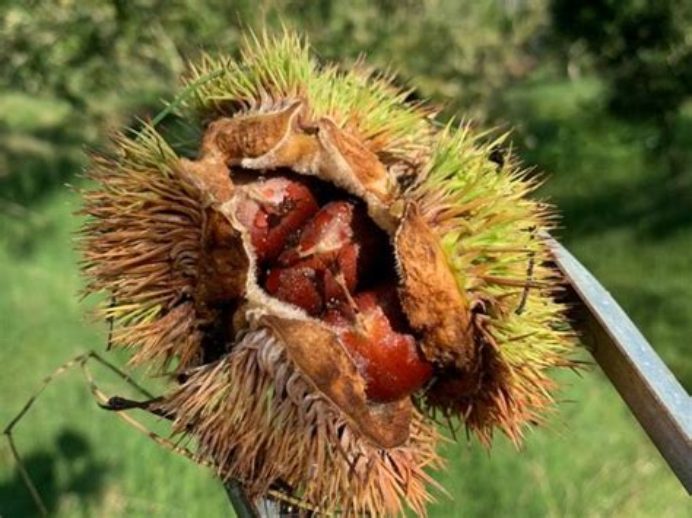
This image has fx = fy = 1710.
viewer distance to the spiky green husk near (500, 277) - 310mm
